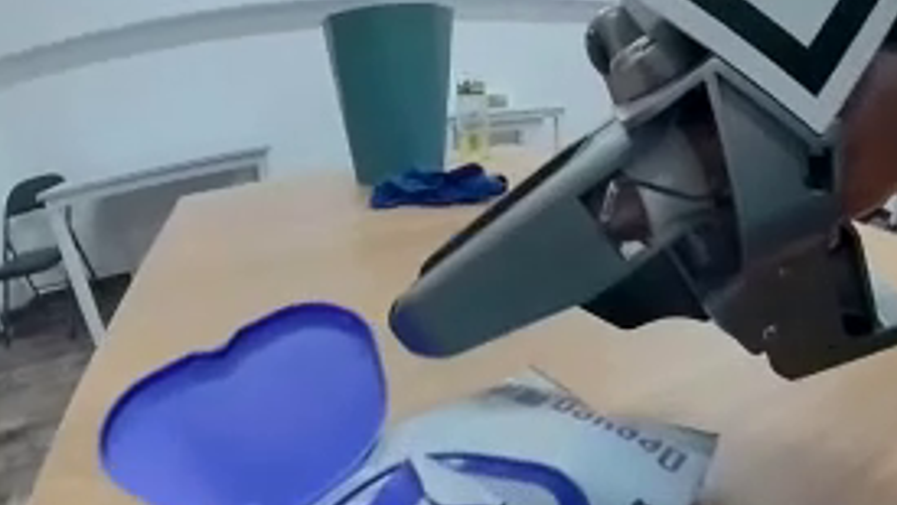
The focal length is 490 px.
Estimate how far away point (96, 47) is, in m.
2.15
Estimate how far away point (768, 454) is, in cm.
19.5
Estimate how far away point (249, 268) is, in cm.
47.0
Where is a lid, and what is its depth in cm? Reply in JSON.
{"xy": [236, 434], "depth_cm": 15.4}
